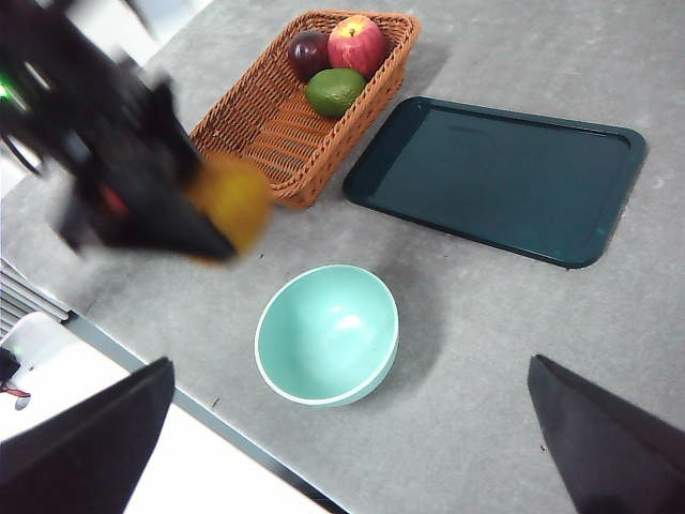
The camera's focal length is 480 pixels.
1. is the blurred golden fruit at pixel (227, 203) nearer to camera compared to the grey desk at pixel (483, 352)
yes
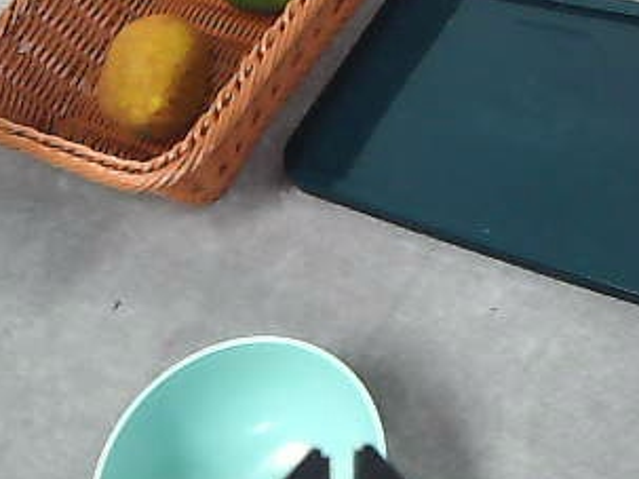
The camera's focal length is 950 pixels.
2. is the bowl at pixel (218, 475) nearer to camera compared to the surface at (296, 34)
yes
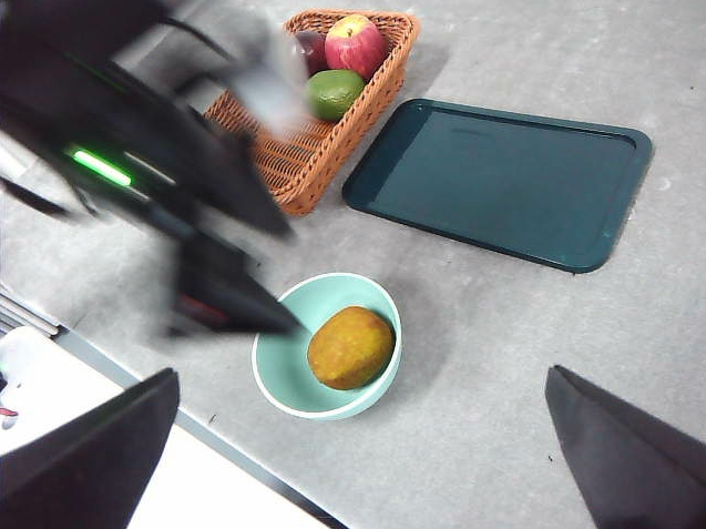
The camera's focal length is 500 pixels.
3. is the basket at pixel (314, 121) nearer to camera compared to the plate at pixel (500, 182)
no
